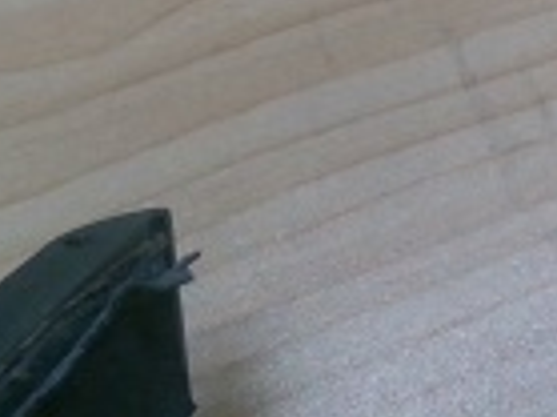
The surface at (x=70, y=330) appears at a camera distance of 7.6cm.
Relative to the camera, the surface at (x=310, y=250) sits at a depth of 11.9cm.
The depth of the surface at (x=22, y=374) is 7.1cm.
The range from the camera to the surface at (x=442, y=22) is 13.3cm.
